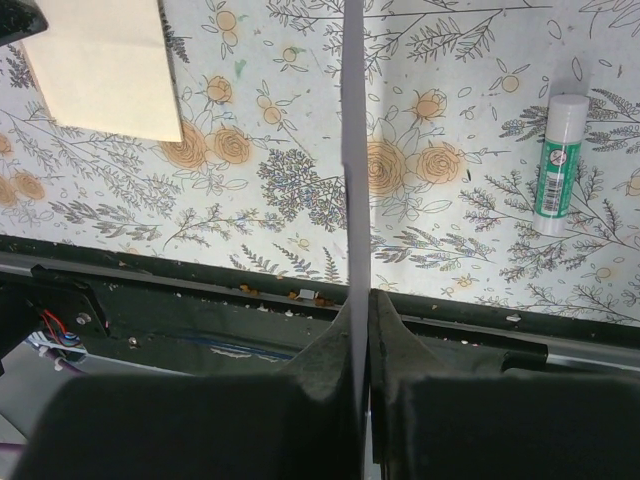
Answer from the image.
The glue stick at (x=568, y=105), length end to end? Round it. 3 inches
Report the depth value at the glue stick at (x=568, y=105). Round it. 9 inches
